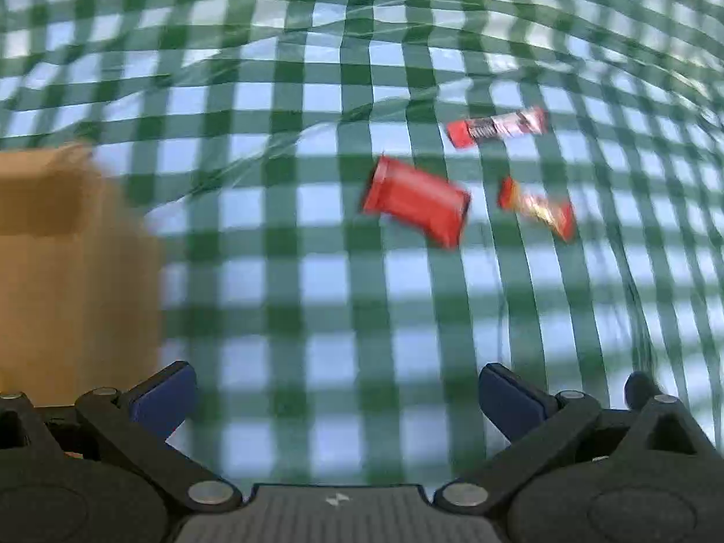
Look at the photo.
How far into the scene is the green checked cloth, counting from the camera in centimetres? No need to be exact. 36
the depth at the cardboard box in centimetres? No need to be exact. 26
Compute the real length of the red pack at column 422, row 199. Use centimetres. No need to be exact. 8
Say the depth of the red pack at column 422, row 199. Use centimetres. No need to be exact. 32
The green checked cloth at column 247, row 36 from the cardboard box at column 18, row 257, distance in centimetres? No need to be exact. 28
